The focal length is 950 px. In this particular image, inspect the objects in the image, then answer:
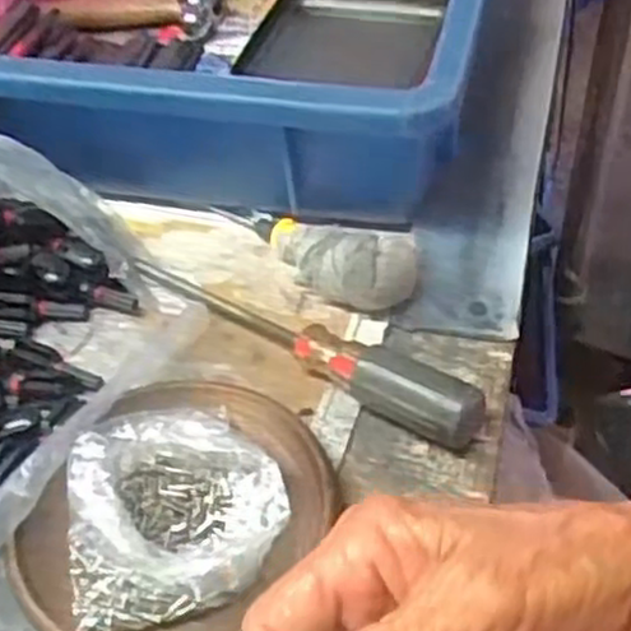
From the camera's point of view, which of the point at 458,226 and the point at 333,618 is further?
the point at 458,226

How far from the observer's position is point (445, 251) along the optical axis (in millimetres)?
417

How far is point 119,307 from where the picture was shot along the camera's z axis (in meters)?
0.417

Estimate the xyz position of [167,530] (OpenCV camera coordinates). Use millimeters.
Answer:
(-53, 78, 332)

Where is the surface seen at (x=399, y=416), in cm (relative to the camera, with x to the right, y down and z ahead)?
(3.2, 3.9, 36.0)

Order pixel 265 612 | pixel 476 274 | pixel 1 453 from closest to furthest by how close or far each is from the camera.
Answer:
1. pixel 265 612
2. pixel 1 453
3. pixel 476 274

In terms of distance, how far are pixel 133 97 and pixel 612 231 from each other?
81.7cm

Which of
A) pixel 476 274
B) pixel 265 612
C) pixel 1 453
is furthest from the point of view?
pixel 476 274

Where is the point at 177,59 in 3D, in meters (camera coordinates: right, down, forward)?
(-0.076, -0.140, 0.538)

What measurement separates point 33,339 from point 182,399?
0.291 feet

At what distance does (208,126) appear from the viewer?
40.0cm

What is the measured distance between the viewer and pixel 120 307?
416 millimetres

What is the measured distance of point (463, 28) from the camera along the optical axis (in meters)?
0.394

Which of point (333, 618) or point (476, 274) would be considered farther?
point (476, 274)

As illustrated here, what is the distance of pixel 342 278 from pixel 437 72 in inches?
3.48

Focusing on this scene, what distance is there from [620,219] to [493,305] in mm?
776

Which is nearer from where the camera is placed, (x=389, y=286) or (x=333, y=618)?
(x=333, y=618)

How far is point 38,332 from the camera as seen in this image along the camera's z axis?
1.353 ft

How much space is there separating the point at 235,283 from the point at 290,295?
0.027m

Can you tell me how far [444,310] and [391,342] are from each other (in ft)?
0.084

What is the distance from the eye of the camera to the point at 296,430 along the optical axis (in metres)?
0.349

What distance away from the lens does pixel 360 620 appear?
0.242 m

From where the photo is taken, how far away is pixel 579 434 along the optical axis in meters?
1.055
